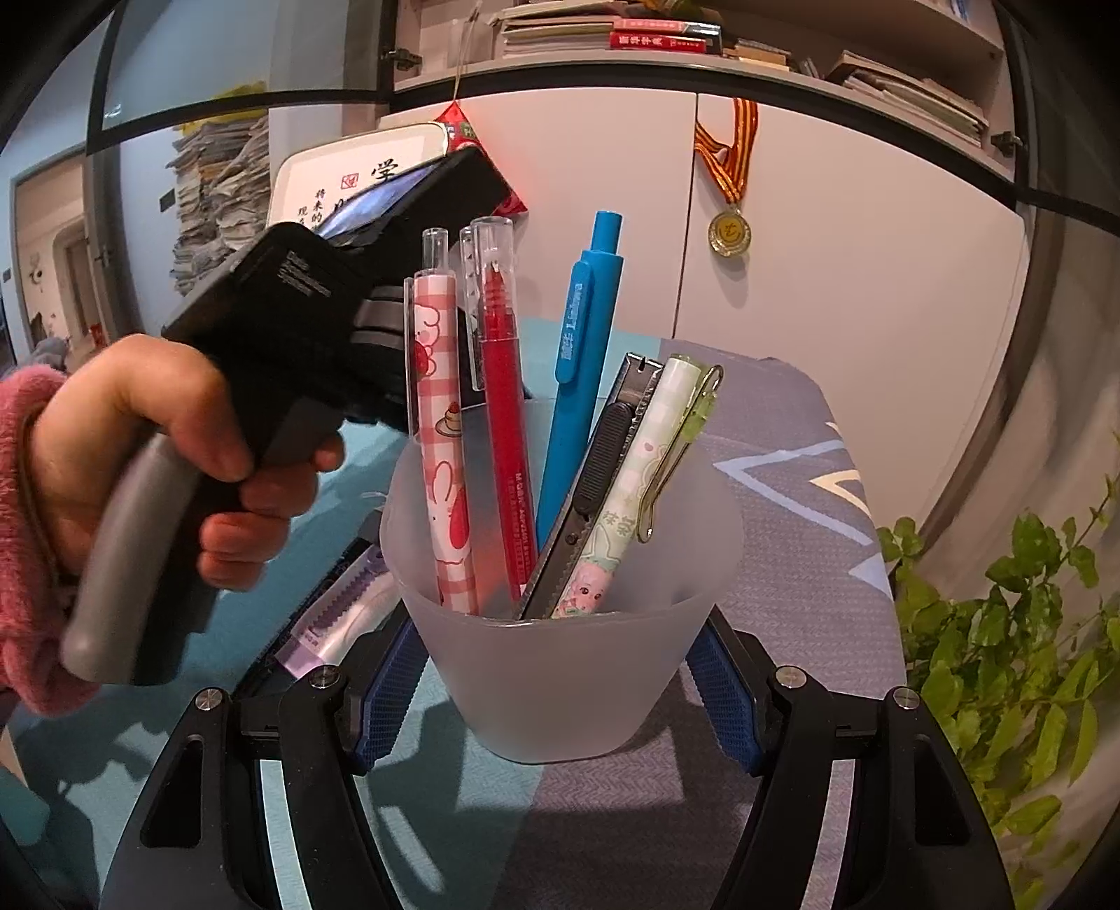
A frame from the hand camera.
<question>How far should the jaws open to grab the blue pen, in centimeters? Say it as you would aloud.</question>
<answer>One centimetre</answer>
<question>Estimate the real-world distance between the blue pen near x=593, y=292 and the frosted translucent cup near x=546, y=690. [centimeters] Say it as you would aloud.</question>
<answer>Nine centimetres</answer>
<question>How far does the camera sit from the blue pen, in centimeters? Say it as you would aloud.</question>
<answer>Nine centimetres</answer>
